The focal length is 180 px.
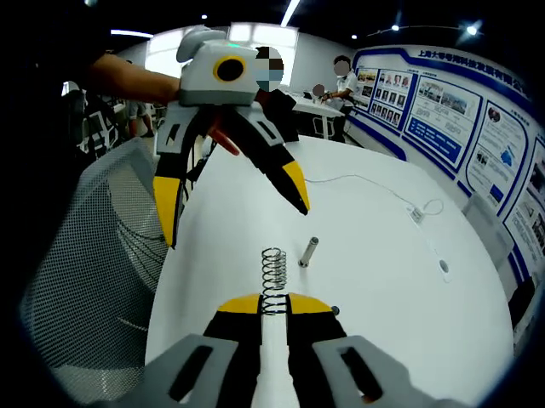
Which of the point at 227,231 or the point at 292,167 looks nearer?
the point at 292,167

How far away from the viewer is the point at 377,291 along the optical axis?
0.238 meters

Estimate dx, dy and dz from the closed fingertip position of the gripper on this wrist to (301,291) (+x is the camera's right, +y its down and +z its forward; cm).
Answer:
(3.1, 5.1, 10.5)

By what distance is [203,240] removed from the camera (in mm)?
271

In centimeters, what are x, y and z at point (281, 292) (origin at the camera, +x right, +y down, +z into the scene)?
(0.8, 11.1, 22.6)

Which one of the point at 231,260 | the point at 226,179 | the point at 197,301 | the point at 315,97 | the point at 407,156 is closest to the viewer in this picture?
the point at 197,301

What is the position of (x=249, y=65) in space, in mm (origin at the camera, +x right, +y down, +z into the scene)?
(-23, -125, 115)

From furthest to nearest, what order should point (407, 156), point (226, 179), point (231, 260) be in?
point (407, 156)
point (226, 179)
point (231, 260)

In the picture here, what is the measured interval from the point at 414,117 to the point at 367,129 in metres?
1.329

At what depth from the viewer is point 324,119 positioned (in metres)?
1.938

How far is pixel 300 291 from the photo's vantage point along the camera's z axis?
0.230 m

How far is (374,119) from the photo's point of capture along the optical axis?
280.3 centimetres

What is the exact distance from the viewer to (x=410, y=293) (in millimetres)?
233

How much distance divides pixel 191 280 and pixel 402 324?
331 mm

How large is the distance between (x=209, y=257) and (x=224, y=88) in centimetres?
22.2

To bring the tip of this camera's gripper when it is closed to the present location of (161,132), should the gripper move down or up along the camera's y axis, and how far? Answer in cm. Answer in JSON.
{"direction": "up", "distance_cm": 12.7}

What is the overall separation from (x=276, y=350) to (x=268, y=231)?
0.631 feet

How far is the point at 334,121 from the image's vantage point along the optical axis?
2248mm

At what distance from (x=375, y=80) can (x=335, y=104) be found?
154.2 cm

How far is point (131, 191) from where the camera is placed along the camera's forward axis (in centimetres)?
22.3

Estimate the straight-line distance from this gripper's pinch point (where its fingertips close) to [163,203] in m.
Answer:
0.107

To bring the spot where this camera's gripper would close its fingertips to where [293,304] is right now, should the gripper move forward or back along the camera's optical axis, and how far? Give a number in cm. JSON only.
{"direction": "back", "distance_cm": 2.8}

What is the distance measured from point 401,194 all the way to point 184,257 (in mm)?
644

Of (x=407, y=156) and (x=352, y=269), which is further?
(x=407, y=156)

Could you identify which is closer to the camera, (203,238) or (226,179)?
(203,238)

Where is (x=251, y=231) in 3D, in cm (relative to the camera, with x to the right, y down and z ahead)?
(-4.0, 3.5, 30.1)

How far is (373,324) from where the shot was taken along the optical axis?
7.64 inches
